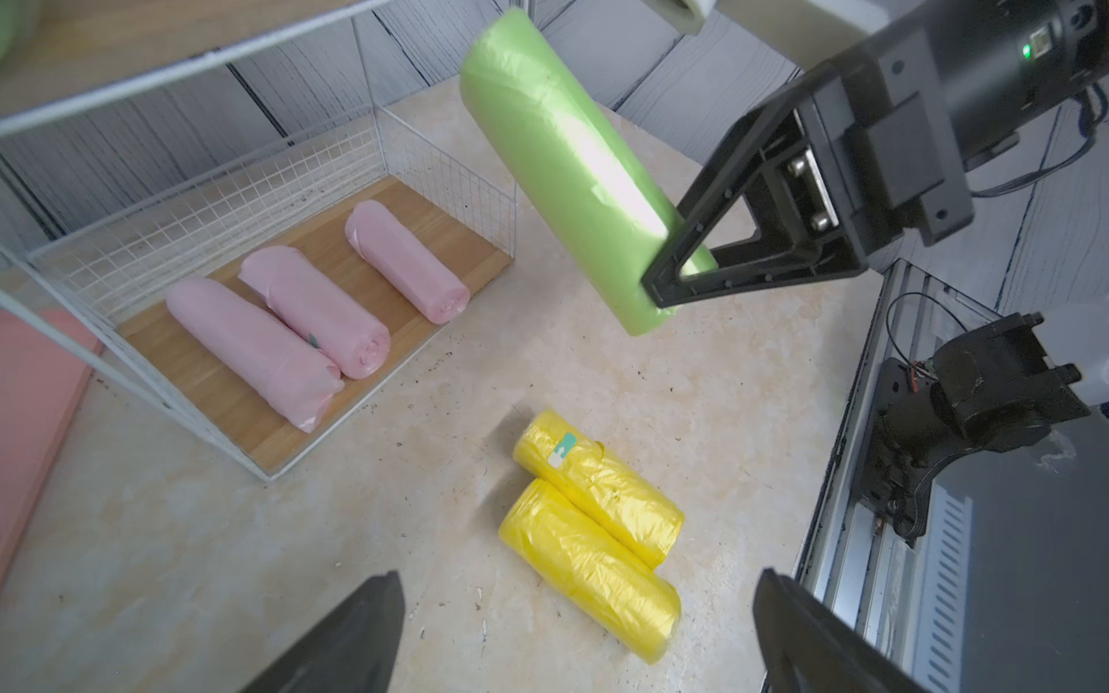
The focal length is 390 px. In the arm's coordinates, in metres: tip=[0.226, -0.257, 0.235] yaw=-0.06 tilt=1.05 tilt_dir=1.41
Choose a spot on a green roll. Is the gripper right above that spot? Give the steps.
Green roll: pixel (606, 210)
Spot straight below the gripper: (514, 619)
Gap right in the image ≈ 0.017 m
Gap up in the image ≈ 0.135 m
Image right, in the arm's axes = (cos(yaw), sin(yaw)) = (cos(-0.06), sin(-0.06)) = (0.998, -0.060)
Image up, in the arm's axes = (-sin(yaw), cos(yaw)) = (0.060, 0.998)
Move = gap right * image right + gap up * image up = 0.017 * (0.998, -0.060) + 0.135 * (0.060, 0.998) = (0.025, 0.134) m
Goal = tip + move = (0.226, -0.257) + (0.025, 0.134) = (0.251, -0.123) m
Length of the move = sqrt(0.025^2 + 0.134^2) = 0.136 m
Lined up (within 0.02 m)? 0.136 >= 0.02, so no
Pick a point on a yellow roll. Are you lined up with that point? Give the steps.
Yellow roll: pixel (579, 559)
Spot straight below the gripper: (514, 619)
Gap right in the image ≈ 0.039 m
Gap up in the image ≈ 0.031 m
Image right, in the arm's axes = (cos(yaw), sin(yaw)) = (cos(-0.06), sin(-0.06)) = (0.998, -0.060)
Image up, in the arm's axes = (-sin(yaw), cos(yaw)) = (0.060, 0.998)
Move = gap right * image right + gap up * image up = 0.039 * (0.998, -0.060) + 0.031 * (0.060, 0.998) = (0.041, 0.029) m
Goal = tip + move = (0.226, -0.257) + (0.041, 0.029) = (0.267, -0.228) m
Length of the move = sqrt(0.041^2 + 0.029^2) = 0.050 m
Lined up (within 0.02 m)? 0.050 >= 0.02, so no
